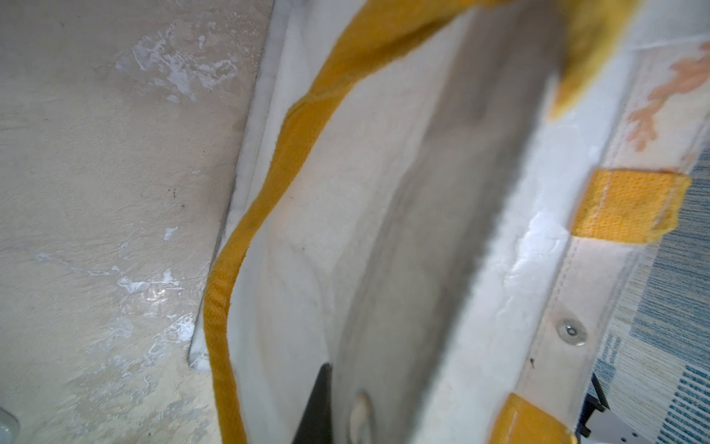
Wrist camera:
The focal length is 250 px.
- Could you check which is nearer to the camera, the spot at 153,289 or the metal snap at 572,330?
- The metal snap at 572,330, it seems.
